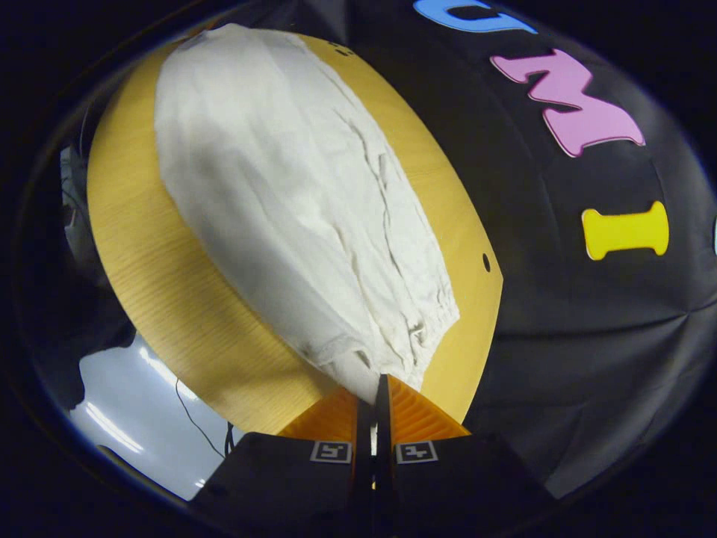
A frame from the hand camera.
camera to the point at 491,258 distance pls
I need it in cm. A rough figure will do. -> I'd estimate 56 centimetres.
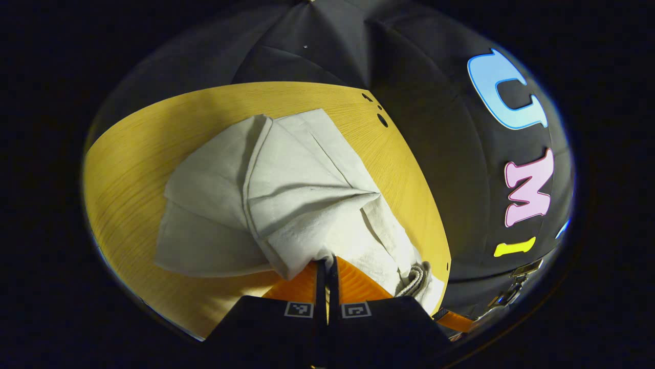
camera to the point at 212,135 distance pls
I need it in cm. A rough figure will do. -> I'd estimate 11 centimetres.
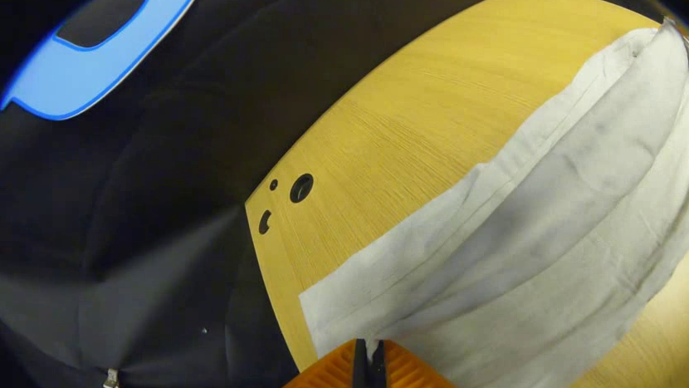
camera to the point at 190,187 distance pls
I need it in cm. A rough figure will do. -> I'd estimate 44 centimetres.
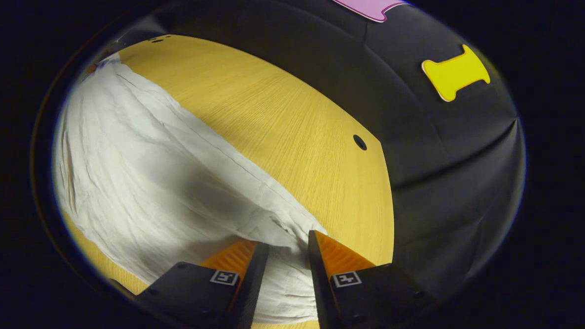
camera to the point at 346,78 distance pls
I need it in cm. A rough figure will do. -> I'd estimate 39 centimetres.
